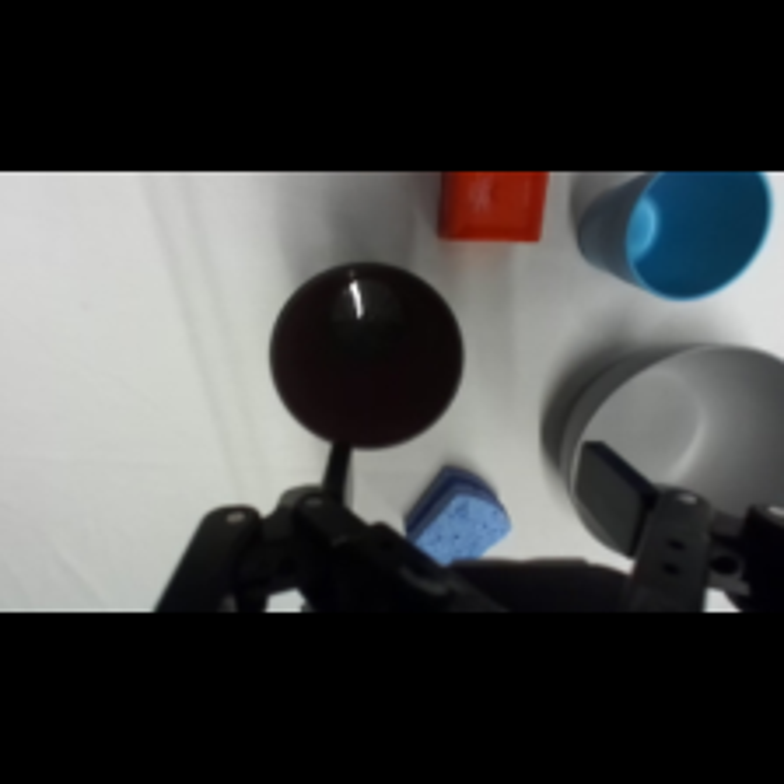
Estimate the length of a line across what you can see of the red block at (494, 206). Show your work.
True size: about 6.1 cm
Opposite edges: (442, 206), (544, 206)
Size in pixels = 544 - 442 = 102 px
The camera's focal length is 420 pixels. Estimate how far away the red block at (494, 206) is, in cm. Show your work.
Depth = focal length * true size / size in pixels = 420 * 6.1 / 102 = 25.1 cm
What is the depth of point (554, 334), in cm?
33.3
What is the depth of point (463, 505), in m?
0.336
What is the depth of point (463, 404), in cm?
35.1
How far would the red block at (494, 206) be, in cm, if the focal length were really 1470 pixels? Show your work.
Depth = focal length * true size / size in pixels = 1470 * 6.1 / 102 = 87.9 cm
